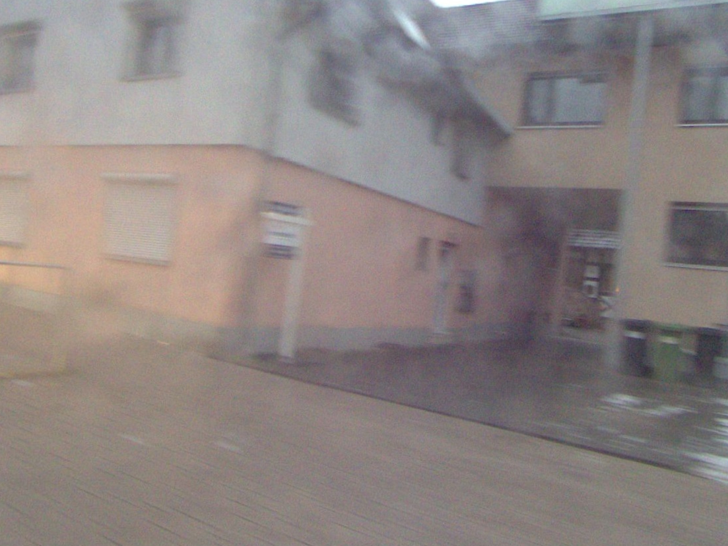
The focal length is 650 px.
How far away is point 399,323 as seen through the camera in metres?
13.1

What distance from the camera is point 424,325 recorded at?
13936mm

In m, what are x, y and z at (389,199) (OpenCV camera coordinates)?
(0.50, -1.34, 12.37)

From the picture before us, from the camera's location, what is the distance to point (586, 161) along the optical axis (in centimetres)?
1466

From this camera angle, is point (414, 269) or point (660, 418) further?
point (414, 269)

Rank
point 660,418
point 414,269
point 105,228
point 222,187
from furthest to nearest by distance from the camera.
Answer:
point 414,269 > point 105,228 > point 222,187 > point 660,418

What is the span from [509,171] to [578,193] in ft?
5.59

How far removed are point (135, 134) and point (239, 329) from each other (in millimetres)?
3478

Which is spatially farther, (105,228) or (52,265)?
(52,265)

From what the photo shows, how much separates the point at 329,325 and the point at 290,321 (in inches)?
61.1

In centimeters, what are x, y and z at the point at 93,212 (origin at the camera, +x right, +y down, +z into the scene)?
(-440, -94, 1091)

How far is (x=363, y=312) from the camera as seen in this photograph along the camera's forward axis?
11.9m

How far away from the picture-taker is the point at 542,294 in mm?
20281

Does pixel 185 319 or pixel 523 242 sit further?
pixel 523 242

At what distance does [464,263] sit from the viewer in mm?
15456

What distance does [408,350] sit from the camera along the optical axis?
12566 mm

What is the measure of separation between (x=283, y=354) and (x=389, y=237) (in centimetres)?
358

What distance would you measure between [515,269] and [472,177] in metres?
3.90

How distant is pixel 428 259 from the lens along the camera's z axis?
14.0 m

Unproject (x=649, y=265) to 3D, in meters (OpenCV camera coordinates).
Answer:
(6.20, -0.15, 13.83)

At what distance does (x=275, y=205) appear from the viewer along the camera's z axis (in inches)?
360

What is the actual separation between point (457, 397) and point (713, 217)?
11829 millimetres

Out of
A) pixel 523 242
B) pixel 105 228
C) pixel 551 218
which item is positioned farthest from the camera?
pixel 551 218
